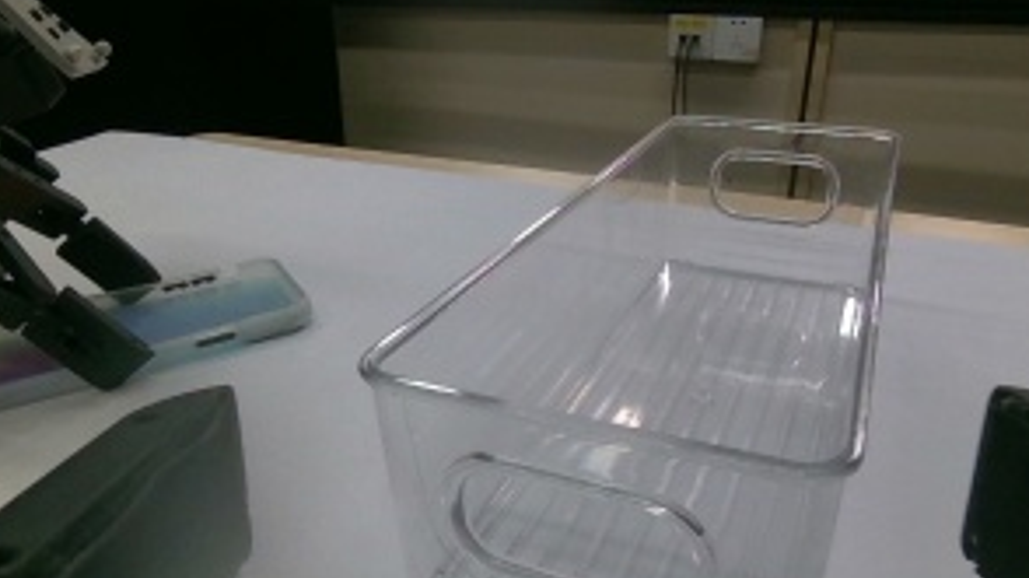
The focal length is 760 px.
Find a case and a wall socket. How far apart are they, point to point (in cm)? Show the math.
Case: at (621, 387), depth ≈ 28.6 cm
Wall socket: at (729, 36), depth ≈ 140.9 cm
Gap across the image ≈ 69.8 cm
Depth gap = 140.9 - 28.6 = 112.3 cm
Distance = sqrt(gap across the image^2 + depth gap^2) = sqrt(69.8^2 + 112.3^2) = 132.2 cm
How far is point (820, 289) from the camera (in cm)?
35.1
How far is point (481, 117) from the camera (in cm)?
168.4
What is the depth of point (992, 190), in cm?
138.4
